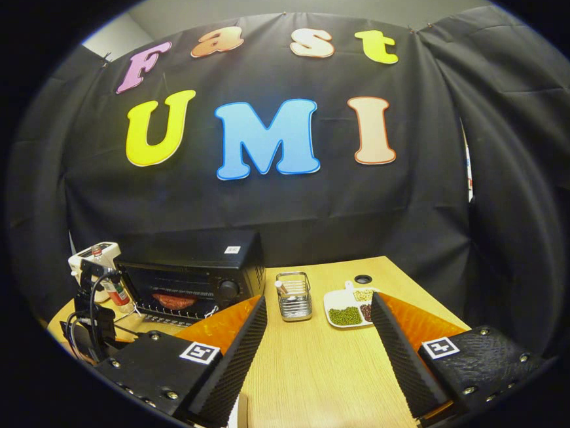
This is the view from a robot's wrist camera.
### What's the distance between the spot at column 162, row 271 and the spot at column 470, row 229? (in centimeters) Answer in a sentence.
The direct distance between the spot at column 162, row 271 and the spot at column 470, row 229 works out to 100.1 cm.

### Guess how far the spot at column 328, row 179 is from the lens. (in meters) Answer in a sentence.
The spot at column 328, row 179 sits 0.651 m from the camera.

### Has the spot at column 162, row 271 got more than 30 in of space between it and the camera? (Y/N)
N

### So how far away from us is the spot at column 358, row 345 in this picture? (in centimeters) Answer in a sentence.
From the lens, the spot at column 358, row 345 is about 29.5 cm away.

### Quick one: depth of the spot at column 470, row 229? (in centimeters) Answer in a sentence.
The spot at column 470, row 229 has a depth from the camera of 58.7 cm.

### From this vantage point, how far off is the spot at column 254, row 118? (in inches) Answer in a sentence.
Seen from the camera, the spot at column 254, row 118 lies at a depth of 24.6 in.

